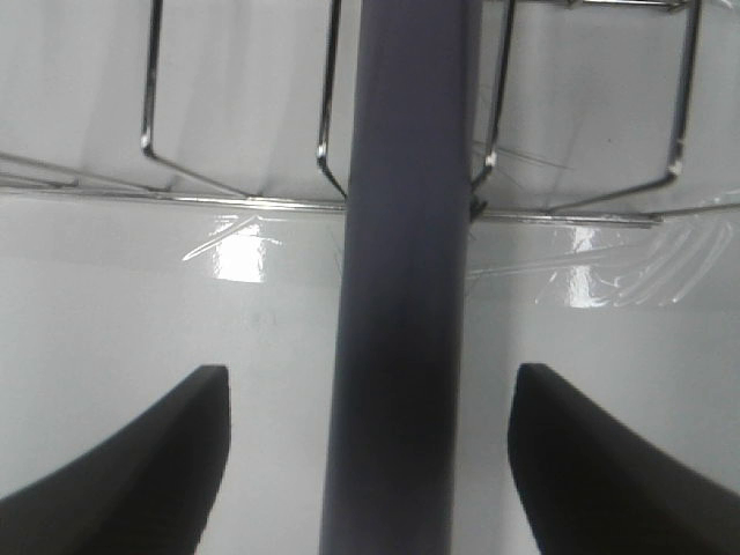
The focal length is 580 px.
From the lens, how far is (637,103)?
22.2cm

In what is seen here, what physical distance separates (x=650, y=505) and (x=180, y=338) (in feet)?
0.658

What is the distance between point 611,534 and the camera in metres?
0.079

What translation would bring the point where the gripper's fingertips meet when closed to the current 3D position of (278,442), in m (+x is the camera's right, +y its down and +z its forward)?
(-0.038, 0.044, 0.117)

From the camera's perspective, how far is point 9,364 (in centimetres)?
24.1

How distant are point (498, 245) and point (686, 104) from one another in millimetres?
87

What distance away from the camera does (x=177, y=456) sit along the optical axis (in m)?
0.090

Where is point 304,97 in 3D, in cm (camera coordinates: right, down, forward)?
(-2.6, -6.3, 22.9)

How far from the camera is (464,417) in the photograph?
23.3 centimetres

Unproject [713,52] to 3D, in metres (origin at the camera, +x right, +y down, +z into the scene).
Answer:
(0.130, -0.077, 0.220)

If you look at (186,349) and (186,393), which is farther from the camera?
(186,349)

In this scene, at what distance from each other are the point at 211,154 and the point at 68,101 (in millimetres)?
60

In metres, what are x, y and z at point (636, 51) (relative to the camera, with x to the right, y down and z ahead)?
(0.101, -0.078, 0.221)

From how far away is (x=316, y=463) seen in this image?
23.7cm

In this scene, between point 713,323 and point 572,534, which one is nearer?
point 572,534

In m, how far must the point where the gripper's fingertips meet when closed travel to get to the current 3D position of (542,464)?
0.035

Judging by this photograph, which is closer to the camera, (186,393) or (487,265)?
(186,393)

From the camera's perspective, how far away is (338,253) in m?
0.233

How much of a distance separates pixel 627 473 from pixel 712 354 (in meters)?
0.177

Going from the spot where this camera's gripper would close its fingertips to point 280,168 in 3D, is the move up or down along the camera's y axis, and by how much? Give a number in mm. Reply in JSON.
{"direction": "up", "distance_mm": 67}

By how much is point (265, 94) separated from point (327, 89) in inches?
0.98

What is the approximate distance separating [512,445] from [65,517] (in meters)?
0.084

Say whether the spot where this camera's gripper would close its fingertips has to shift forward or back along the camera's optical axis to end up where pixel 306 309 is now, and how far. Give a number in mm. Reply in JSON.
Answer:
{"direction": "forward", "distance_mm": 114}

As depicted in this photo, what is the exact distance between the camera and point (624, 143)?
0.223 m

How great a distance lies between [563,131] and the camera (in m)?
0.224
